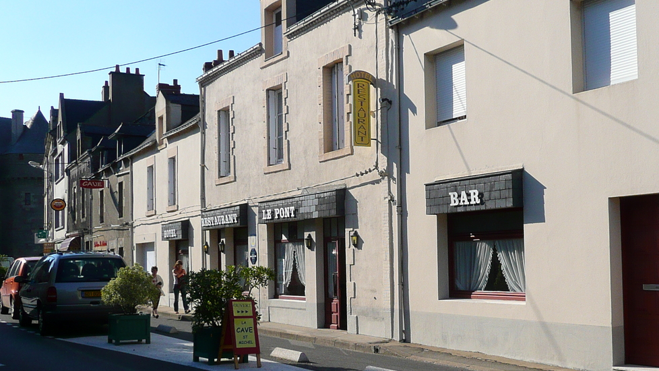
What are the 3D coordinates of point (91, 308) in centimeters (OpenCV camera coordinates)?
(-483, 253, 1648)

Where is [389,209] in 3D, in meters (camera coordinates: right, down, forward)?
(1.17, 0.46, 15.00)

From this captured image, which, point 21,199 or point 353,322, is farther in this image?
point 21,199

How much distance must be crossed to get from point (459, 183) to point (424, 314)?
2678 mm

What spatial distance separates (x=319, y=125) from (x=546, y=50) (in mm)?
7113

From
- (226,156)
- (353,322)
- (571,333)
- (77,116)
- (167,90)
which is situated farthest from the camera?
(77,116)

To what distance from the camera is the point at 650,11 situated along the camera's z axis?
989cm

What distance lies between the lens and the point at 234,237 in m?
22.6

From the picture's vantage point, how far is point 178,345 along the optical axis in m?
14.7

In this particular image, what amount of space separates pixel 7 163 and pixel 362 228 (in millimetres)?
72346

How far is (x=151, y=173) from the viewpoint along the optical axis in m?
30.0

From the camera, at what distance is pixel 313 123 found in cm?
1809

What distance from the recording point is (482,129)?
12807mm

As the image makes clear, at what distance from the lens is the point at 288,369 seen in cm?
1121

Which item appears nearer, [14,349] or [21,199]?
[14,349]

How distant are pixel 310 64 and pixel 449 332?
764cm

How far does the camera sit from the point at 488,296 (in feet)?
42.2

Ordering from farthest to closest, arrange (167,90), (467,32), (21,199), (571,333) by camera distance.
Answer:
(21,199) > (167,90) > (467,32) > (571,333)

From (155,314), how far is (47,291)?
5.93m

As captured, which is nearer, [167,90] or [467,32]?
[467,32]

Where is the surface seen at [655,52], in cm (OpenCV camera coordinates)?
(423, -173, 980)

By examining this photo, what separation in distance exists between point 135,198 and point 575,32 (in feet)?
76.4

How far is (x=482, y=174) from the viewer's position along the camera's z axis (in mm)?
12646
